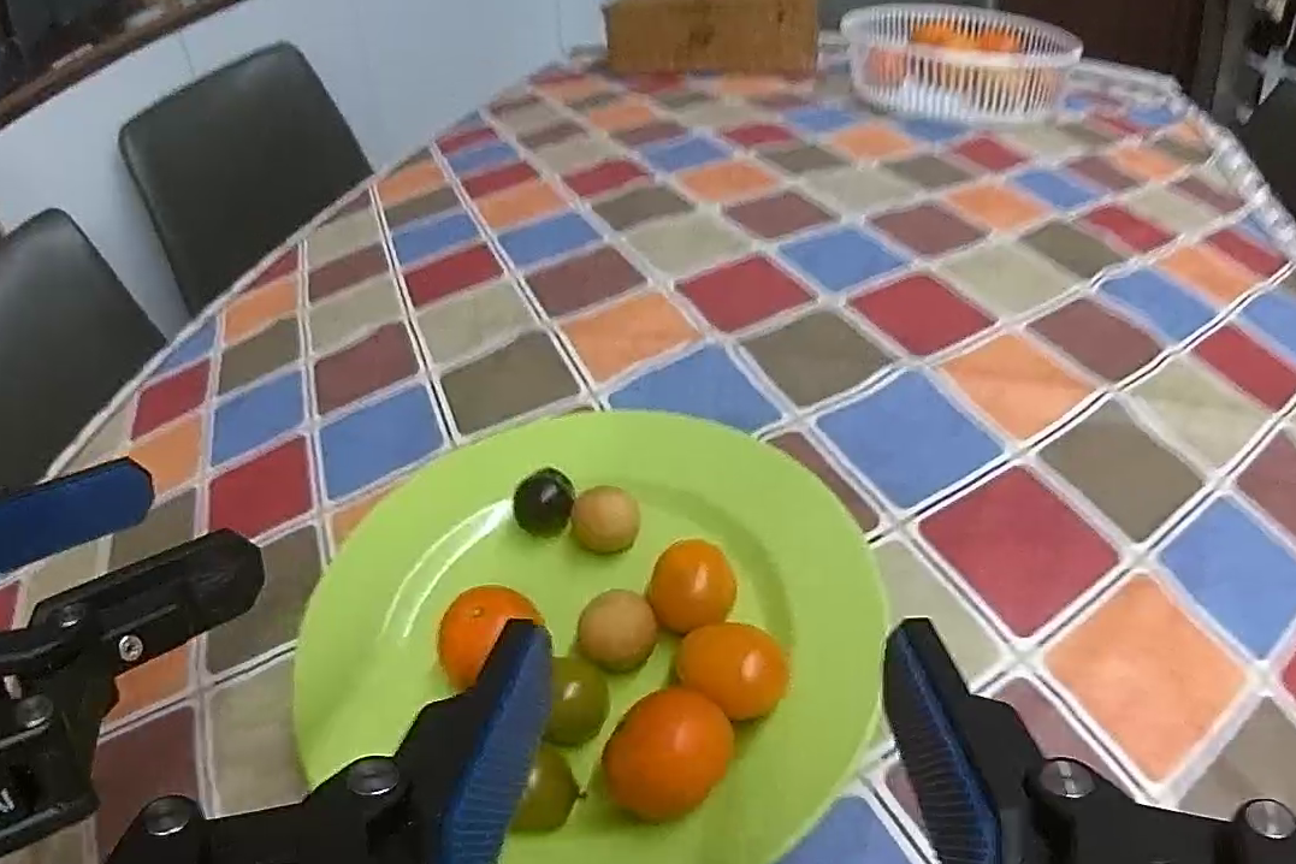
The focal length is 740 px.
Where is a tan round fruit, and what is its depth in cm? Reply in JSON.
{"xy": [616, 627], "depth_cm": 24.1}
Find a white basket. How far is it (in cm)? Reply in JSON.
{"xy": [897, 74], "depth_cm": 67.9}
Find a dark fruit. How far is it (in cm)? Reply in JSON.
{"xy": [542, 503], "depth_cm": 28.7}
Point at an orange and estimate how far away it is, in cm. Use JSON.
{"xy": [669, 747], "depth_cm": 19.2}
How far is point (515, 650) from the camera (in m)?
0.11
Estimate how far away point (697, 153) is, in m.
0.61
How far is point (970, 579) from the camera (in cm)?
27.2
